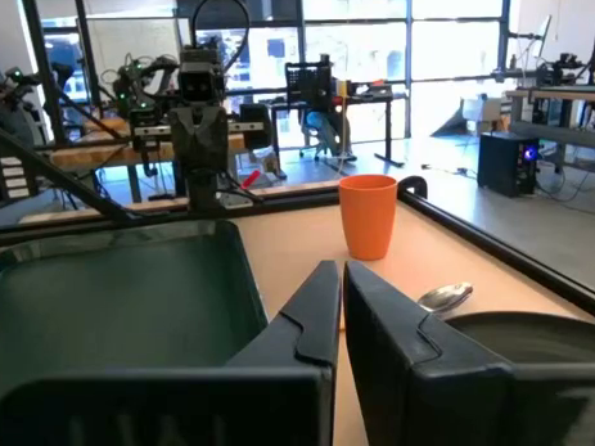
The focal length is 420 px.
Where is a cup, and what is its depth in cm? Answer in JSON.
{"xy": [366, 189], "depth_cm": 54.2}
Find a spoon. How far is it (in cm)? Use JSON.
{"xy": [446, 297], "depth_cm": 44.1}
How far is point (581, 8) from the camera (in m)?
3.735
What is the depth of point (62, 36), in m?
3.520
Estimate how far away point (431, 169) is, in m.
4.348
